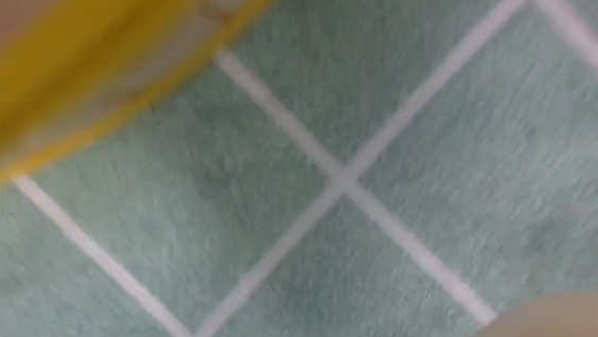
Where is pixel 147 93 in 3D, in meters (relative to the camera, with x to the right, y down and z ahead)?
(-0.026, -0.013, 0.163)

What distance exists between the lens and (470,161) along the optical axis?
0.161m

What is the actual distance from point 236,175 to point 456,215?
0.119ft

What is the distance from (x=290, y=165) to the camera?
0.535 feet

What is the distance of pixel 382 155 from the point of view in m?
0.162

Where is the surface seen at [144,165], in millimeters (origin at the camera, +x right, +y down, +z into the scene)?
(-27, -1, 166)

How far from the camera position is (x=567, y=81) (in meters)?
0.159

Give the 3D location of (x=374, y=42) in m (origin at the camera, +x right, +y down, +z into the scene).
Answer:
(0.012, -0.020, 0.161)

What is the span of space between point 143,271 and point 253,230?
0.020 metres

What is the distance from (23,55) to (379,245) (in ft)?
0.265

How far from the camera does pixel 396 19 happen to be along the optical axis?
6.33 inches

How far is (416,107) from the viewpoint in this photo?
16.1cm

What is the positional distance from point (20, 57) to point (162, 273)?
0.242 feet

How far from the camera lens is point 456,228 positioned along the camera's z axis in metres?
0.160

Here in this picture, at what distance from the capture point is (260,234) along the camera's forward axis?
0.163 metres

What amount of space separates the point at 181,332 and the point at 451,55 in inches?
2.52

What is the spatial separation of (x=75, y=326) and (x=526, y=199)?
0.078m

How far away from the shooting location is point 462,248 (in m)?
0.160
